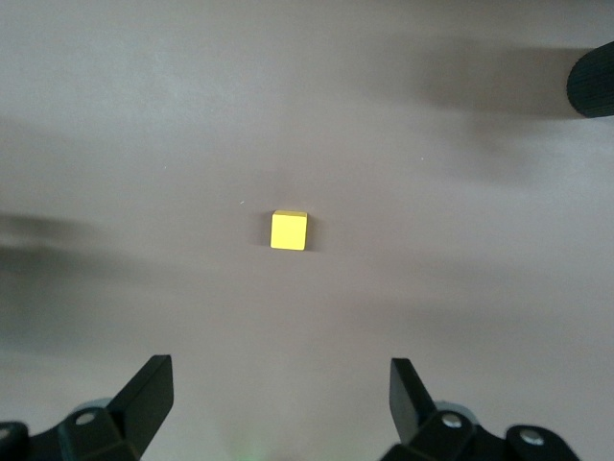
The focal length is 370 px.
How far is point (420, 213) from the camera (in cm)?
57.8
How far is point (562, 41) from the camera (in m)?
0.52
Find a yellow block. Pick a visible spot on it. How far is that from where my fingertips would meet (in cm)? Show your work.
Where the fingertips would meet: at (284, 367), depth ≈ 16.4 cm
Yellow block: at (289, 226), depth ≈ 54.3 cm
Forward = object depth − fingertip depth = 54.3 − 16.4 = 37.9 cm
Right of the fingertips ≈ -1.9 cm
Down from the fingertips ≈ -6.8 cm
Total distance = √(forward² + right² + down²) = √(37.9² + (-1.9)² + (-6.8)²) = 38.6 cm
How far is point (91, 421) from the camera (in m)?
0.11
